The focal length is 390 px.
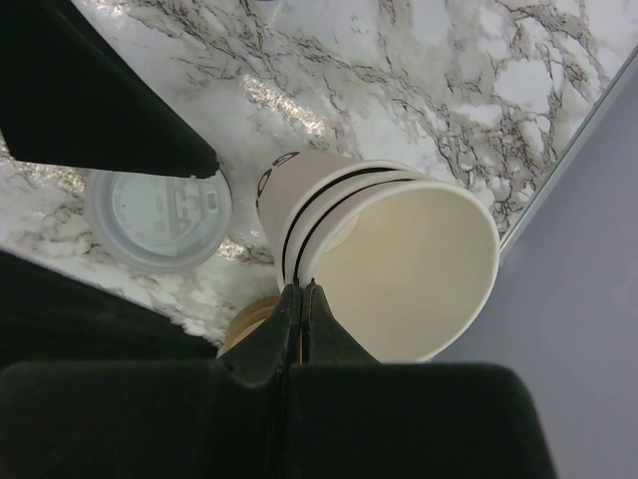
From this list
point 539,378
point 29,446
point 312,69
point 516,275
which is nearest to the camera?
point 29,446

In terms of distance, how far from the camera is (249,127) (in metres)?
0.28

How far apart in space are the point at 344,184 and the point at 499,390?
0.419ft

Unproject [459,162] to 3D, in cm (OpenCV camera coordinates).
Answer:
(11.5, -6.7, 32.8)

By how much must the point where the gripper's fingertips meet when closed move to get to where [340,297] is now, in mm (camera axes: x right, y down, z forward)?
(16, 9, 52)

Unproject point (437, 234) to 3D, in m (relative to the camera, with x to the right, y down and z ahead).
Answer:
(0.054, -0.004, 0.183)

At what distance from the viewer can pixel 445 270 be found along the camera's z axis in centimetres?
18.5

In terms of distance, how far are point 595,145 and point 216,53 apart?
34.8 cm

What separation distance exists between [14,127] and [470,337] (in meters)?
0.39

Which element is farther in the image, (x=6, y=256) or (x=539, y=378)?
(x=539, y=378)

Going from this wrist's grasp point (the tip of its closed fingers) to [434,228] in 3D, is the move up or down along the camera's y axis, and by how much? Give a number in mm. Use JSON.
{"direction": "up", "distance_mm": 26}

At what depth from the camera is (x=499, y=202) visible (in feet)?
1.15

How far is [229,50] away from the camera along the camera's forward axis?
10.33 inches

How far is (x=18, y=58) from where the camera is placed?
12.6 cm

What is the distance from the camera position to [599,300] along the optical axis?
316 millimetres

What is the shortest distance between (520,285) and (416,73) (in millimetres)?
224

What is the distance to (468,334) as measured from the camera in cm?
39.6

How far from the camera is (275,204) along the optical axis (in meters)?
0.20

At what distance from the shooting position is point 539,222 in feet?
1.23

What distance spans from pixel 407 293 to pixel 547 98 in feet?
0.81

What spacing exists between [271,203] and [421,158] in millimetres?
159

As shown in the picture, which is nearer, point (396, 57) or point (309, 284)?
point (309, 284)

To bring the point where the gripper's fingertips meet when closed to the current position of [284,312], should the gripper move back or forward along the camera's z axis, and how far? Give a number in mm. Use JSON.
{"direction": "back", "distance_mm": 38}

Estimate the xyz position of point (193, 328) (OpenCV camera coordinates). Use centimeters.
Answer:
(-10.6, 7.2, 32.3)

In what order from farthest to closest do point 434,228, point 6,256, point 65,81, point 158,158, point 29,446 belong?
point 434,228 > point 158,158 > point 65,81 > point 6,256 > point 29,446

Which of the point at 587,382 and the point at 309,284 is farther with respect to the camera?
the point at 587,382

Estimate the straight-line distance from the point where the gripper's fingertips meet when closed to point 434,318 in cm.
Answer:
6.9
